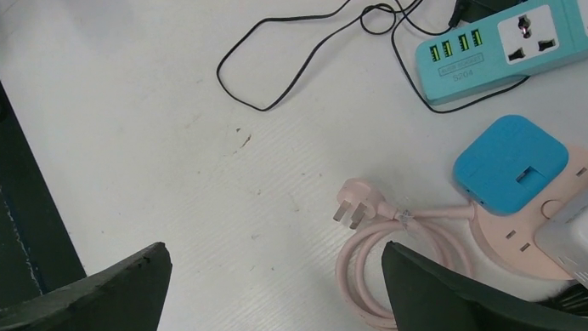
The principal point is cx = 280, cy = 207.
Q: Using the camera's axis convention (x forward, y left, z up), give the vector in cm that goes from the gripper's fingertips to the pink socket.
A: 11.9, -17.4, -0.6
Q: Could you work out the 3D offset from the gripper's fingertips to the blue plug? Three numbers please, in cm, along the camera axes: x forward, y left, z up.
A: 11.1, -16.7, 5.0
